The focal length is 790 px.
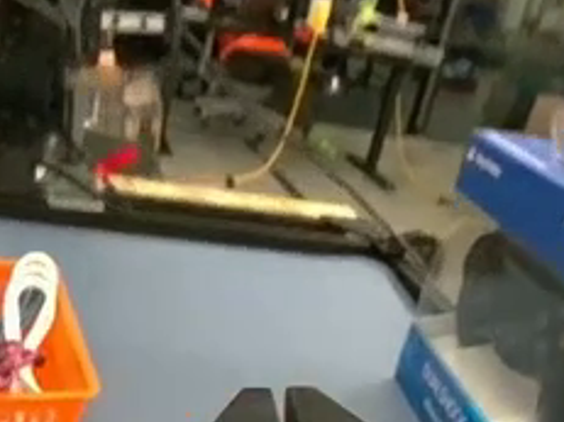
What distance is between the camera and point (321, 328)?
612 mm

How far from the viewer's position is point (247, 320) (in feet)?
1.948

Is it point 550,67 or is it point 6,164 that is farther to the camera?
point 550,67

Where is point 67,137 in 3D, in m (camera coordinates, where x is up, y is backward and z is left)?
(0.062, -0.670, 0.182)

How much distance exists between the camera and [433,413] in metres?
0.488

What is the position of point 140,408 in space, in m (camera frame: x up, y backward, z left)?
(-0.113, -0.444, 0.082)

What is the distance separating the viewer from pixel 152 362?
498mm

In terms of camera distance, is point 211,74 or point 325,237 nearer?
point 325,237

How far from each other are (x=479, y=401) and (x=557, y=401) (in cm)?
5.9

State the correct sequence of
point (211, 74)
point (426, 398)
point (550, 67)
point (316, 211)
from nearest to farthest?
point (426, 398) < point (316, 211) < point (211, 74) < point (550, 67)

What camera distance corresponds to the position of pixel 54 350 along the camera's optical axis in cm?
39.4

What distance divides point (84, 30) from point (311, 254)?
0.337 m

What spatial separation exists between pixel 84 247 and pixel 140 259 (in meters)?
0.048

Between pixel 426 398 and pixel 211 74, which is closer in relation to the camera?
pixel 426 398

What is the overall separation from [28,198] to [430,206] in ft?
11.701

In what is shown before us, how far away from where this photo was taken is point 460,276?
522mm

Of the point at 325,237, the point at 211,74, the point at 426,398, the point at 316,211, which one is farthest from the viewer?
the point at 211,74

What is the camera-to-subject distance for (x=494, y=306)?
0.467 metres

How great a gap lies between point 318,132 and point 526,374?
14.007ft

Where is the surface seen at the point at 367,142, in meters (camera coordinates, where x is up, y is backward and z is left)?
(0.391, -4.790, -0.490)

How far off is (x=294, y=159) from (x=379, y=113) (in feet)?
1.792

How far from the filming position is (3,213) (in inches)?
26.42

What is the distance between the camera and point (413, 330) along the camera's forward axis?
1.777ft
